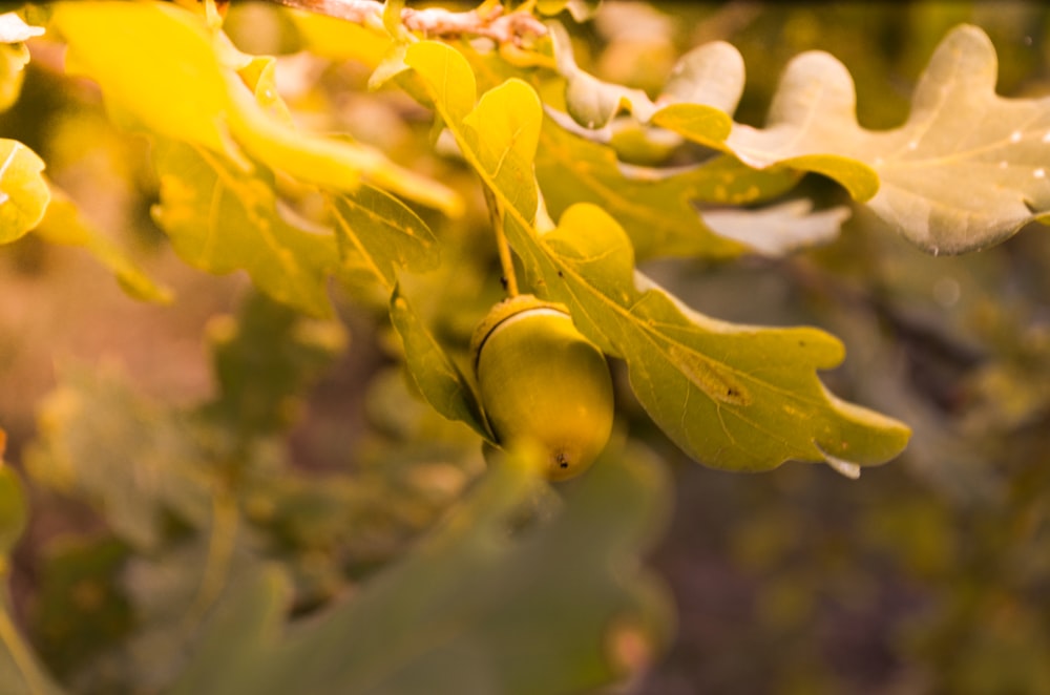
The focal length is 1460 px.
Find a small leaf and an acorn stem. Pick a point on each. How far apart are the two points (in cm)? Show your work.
Small leaf: at (242, 227), depth: about 21.1 cm
Acorn stem: at (502, 245), depth: about 20.0 cm
Difference across the image: about 3.8 cm
Depth difference = 21.1 - 20.0 = 1.1 cm
Straight-line distance = sqrt(difference across the image^2 + depth difference^2) = sqrt(3.8^2 + 1.1^2) = 4.0 cm
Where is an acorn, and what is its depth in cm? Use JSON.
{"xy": [544, 383], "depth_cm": 18.4}
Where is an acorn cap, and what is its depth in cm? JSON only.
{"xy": [507, 314], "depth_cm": 19.2}
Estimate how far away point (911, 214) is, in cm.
19.7
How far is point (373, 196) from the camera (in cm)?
18.6
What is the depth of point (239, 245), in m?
0.213
